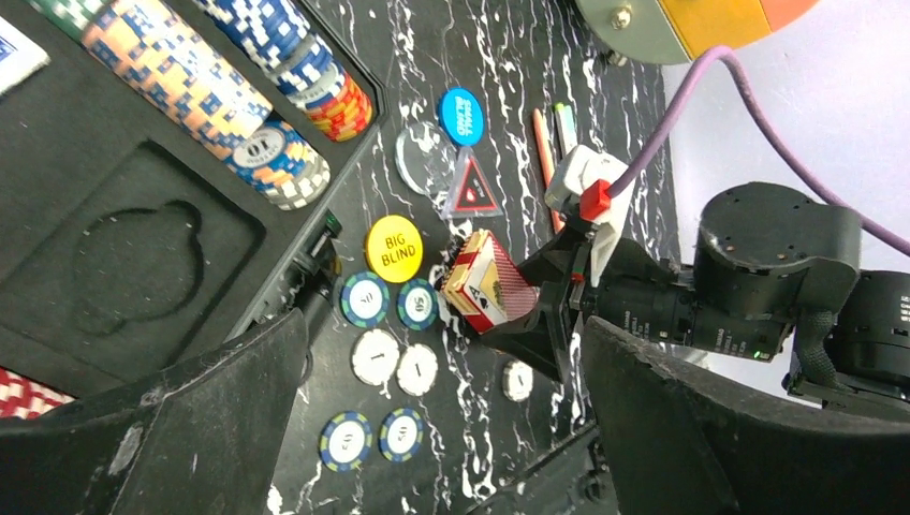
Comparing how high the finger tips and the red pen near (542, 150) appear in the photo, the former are lower.
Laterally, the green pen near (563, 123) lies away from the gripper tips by 0.13 m right.
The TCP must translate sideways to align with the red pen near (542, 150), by 0.10 m right.
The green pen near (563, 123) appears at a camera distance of 0.51 m.
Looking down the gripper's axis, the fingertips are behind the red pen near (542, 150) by 0.32 m.
